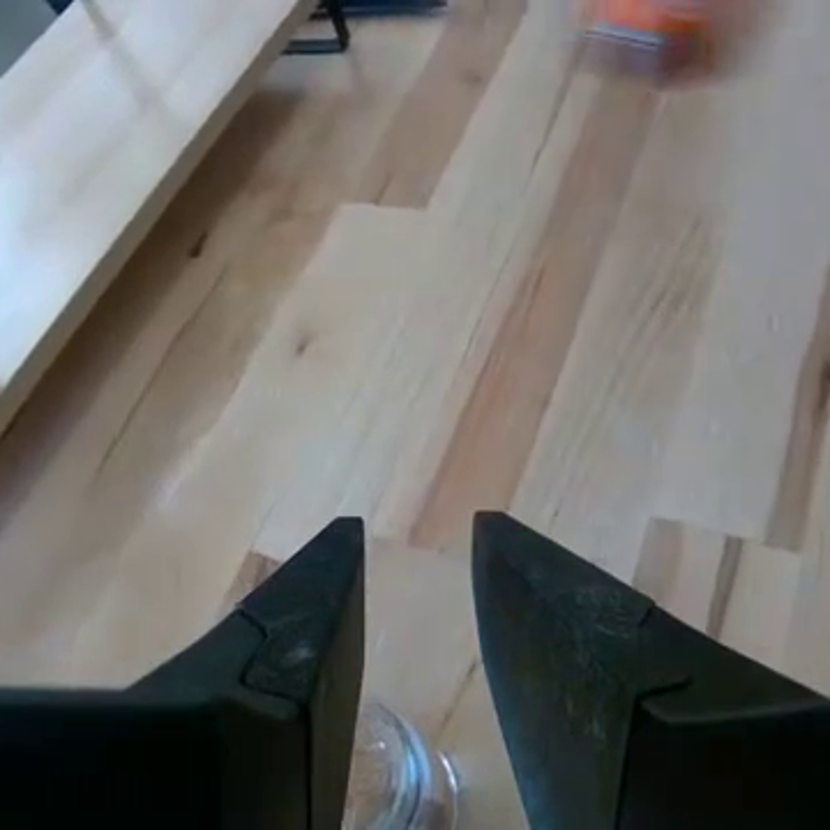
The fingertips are 13.9 centimetres off the table.
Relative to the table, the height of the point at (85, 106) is 4.4 centimetres.
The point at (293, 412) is 0.0 centimetres above the table.
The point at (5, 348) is 4.4 centimetres above the table.
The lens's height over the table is 23.8 centimetres.
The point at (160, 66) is 4.4 centimetres above the table.
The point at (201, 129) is 4.3 centimetres above the table.
